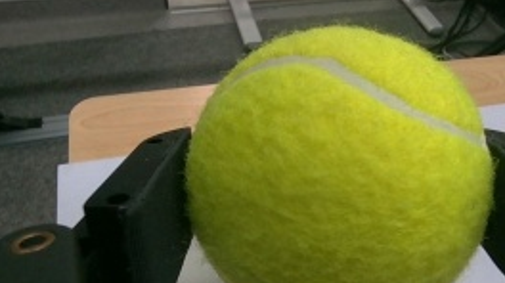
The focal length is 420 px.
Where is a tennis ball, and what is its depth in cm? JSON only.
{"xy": [337, 167], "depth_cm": 7.6}
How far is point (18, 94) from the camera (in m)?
1.306
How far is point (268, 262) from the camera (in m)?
0.084
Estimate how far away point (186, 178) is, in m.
0.098
